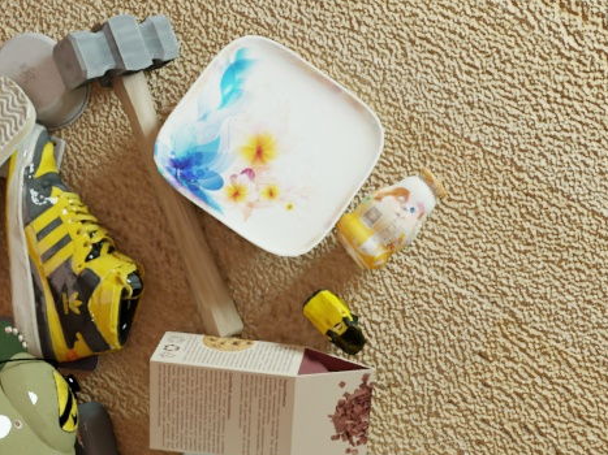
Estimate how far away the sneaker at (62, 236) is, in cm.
116.5
